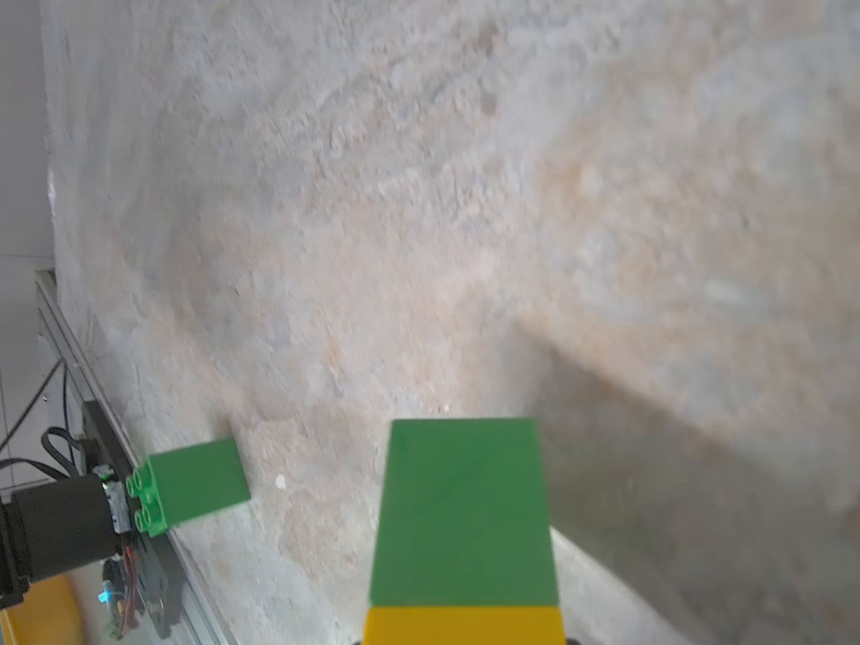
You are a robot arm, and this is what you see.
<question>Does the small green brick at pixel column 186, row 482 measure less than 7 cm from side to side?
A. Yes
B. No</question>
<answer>A</answer>
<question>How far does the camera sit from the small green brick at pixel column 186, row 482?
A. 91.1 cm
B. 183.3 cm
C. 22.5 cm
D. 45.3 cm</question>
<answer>C</answer>
